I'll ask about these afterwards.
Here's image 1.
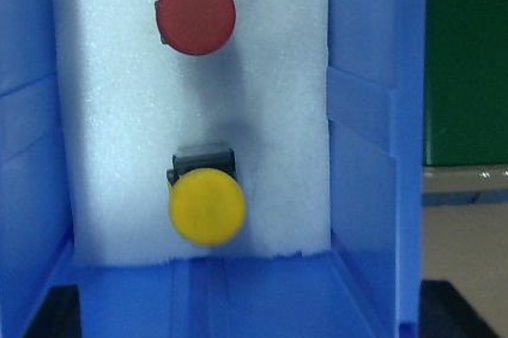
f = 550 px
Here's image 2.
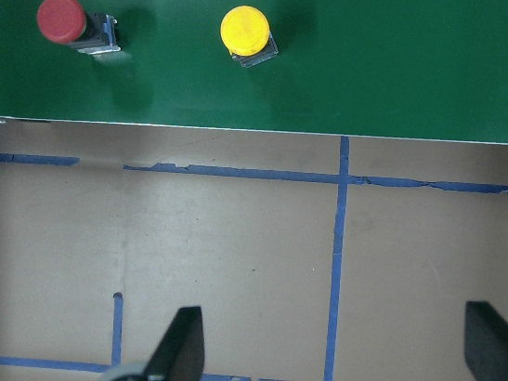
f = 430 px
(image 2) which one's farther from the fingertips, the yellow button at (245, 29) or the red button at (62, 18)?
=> red button
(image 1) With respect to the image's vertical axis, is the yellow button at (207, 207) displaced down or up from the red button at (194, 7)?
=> down
